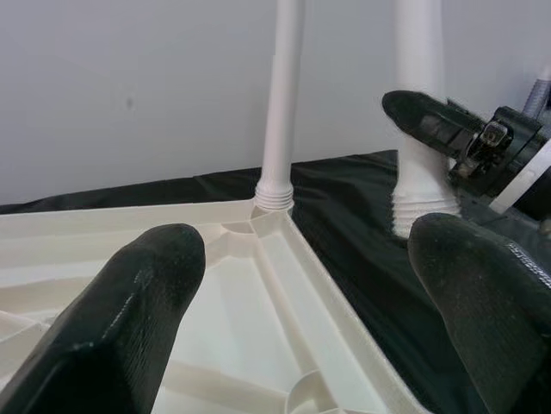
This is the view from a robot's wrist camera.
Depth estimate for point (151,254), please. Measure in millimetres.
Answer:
76
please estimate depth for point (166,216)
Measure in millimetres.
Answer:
384
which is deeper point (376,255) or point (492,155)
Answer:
point (376,255)
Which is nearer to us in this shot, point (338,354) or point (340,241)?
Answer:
point (338,354)
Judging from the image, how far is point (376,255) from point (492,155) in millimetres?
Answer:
209
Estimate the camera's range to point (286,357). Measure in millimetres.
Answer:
250
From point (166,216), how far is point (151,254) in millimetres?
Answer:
322
